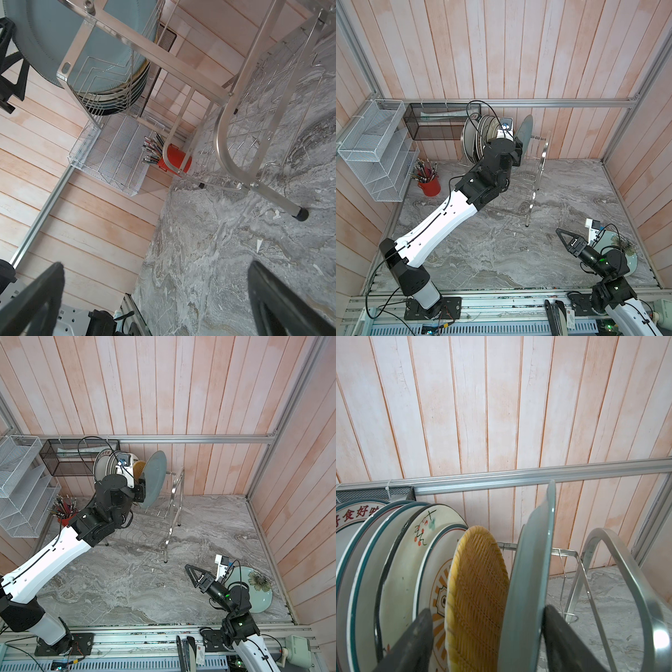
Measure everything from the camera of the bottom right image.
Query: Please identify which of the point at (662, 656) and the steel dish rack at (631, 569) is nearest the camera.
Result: Should be the point at (662, 656).
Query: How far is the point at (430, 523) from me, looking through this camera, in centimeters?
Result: Looks like 20.5 centimeters.
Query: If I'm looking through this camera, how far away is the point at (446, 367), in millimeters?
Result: Maybe 372 millimeters.
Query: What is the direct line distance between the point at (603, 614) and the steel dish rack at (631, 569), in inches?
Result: Around 19.8 inches, point to point.
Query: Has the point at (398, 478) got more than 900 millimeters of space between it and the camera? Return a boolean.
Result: false
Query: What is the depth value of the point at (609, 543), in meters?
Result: It's roughly 0.225 meters from the lens.
